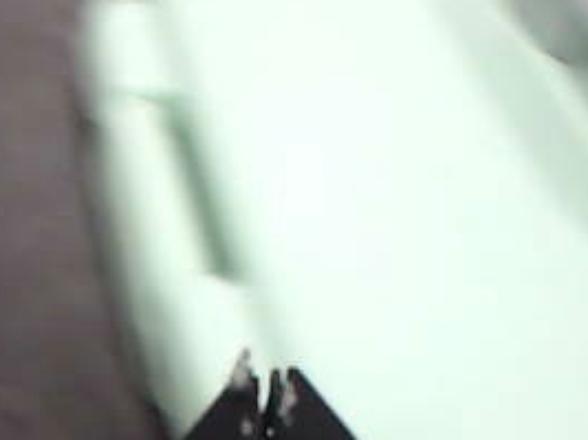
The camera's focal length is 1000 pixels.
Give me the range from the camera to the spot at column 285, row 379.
125 mm

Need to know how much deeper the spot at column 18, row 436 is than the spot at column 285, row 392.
209 mm

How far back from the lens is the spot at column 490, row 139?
329 mm

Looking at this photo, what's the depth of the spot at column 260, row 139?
310 mm

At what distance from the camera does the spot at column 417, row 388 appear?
262 mm

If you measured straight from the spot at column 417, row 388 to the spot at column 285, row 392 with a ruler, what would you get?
152 mm

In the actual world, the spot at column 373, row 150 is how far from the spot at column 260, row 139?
36 mm

